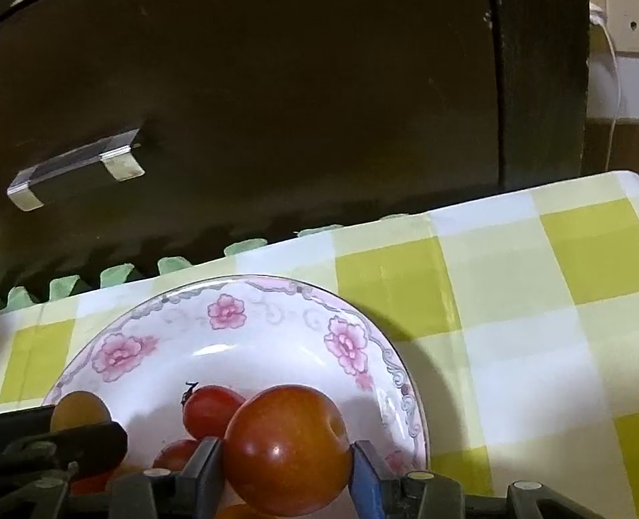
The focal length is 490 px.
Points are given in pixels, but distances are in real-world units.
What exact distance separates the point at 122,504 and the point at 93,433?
9.7cm

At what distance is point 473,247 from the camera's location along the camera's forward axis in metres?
0.248

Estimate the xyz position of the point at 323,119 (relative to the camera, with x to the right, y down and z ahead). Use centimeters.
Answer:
(0.3, -7.1, 24.4)

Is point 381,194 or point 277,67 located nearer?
point 277,67

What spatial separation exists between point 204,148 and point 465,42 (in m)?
0.143

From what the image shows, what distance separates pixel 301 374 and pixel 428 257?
0.296ft

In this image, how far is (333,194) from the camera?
27.7cm

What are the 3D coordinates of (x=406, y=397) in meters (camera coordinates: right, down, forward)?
(0.032, 0.049, 0.172)

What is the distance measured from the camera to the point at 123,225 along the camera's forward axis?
0.966ft

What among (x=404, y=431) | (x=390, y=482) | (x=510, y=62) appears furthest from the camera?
(x=510, y=62)

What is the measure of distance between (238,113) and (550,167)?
0.169 metres

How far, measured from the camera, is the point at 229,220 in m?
0.291

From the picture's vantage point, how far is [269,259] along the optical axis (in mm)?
278

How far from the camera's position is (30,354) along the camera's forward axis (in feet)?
0.924

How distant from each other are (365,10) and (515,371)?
0.172 metres

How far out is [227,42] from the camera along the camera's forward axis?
0.215m

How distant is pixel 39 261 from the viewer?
315 millimetres

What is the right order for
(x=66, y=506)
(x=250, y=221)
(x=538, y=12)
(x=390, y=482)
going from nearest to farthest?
1. (x=66, y=506)
2. (x=390, y=482)
3. (x=538, y=12)
4. (x=250, y=221)

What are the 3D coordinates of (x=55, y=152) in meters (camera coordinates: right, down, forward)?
(-0.150, -0.067, 0.255)

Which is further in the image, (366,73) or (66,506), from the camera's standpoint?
(366,73)

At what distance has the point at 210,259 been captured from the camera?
0.313 m

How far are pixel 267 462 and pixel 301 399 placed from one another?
0.067ft
